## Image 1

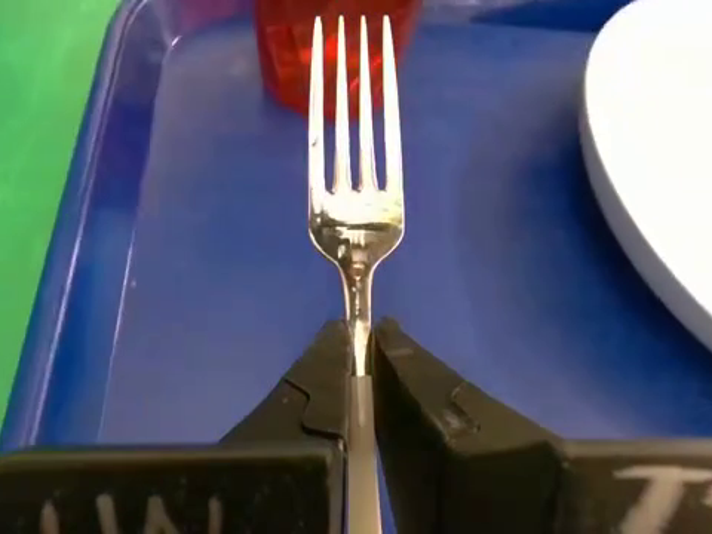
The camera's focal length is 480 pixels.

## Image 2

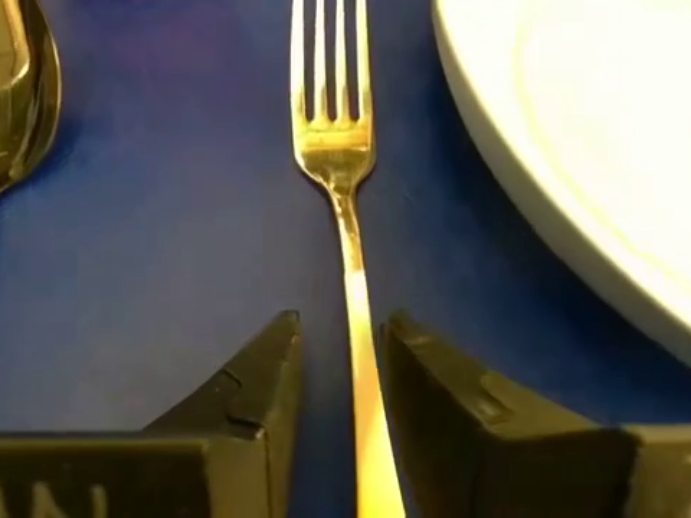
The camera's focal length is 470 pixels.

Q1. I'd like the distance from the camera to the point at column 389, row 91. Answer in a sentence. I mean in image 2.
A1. Along the camera's viewing axis, the point at column 389, row 91 is 0.153 m out.

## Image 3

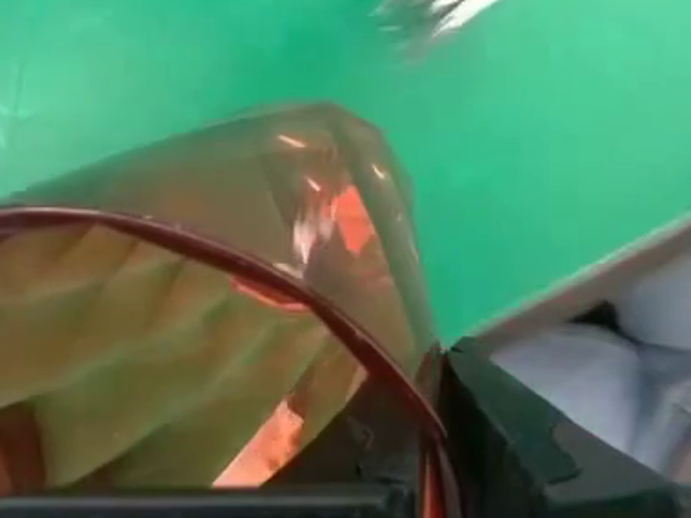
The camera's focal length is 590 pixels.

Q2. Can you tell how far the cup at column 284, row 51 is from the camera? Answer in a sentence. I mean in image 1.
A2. The distance from the camera to the cup at column 284, row 51 is 0.196 m.

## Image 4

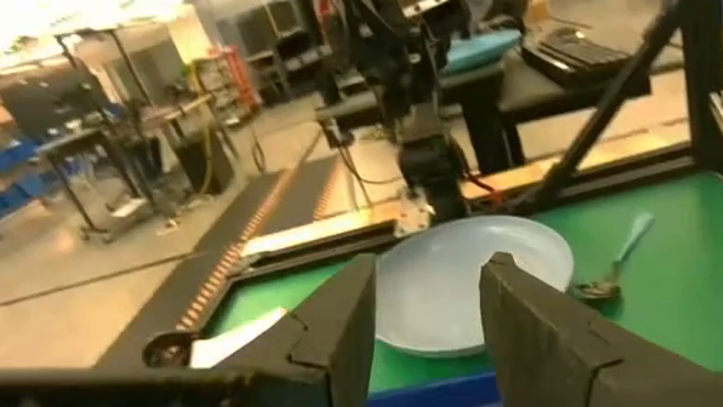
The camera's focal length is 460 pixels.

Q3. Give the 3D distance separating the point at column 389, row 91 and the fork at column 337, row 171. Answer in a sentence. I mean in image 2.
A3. The real-world distance between the point at column 389, row 91 and the fork at column 337, row 171 is approximately 0.039 m.

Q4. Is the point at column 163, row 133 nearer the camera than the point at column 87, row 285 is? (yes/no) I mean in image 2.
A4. no

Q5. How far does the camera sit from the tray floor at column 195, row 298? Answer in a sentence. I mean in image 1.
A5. Judging by eye, the tray floor at column 195, row 298 is 0.177 m from the camera.

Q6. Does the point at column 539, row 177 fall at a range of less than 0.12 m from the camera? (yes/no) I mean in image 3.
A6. no

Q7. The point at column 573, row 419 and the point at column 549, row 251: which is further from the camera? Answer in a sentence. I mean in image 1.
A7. Of the point at column 573, row 419 and the point at column 549, row 251, the one farther from the camera is the point at column 549, row 251.

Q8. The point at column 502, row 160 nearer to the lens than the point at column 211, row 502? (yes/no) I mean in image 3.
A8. no

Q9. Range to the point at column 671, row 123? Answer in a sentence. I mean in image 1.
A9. From where the picture was taken, the point at column 671, row 123 is about 0.245 m away.

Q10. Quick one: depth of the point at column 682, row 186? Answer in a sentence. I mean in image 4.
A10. The point at column 682, row 186 lies at roughly 0.614 m from the camera.

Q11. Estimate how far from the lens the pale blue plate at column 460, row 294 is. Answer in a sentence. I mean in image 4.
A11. The distance between the lens and the pale blue plate at column 460, row 294 is 0.573 m.

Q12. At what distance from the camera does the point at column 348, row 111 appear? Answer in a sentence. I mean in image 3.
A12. The range from the camera to the point at column 348, row 111 is 0.247 m.

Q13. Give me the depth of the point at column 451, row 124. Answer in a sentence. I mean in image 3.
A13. The camera is separated from the point at column 451, row 124 by 0.256 m.

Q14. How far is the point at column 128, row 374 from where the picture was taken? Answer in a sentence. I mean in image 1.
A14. The distance between the lens and the point at column 128, row 374 is 0.161 m.

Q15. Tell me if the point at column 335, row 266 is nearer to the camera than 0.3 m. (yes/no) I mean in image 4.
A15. no

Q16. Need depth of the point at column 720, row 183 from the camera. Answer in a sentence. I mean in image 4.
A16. The range from the camera to the point at column 720, row 183 is 0.586 m.

